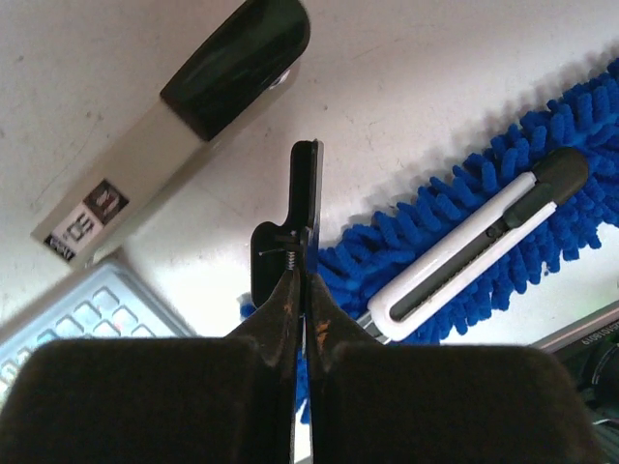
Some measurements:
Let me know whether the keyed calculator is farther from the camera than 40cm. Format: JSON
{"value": false}
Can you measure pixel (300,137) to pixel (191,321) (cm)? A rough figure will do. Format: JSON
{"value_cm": 12}
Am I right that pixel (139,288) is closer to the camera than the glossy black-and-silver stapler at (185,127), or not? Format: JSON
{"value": false}
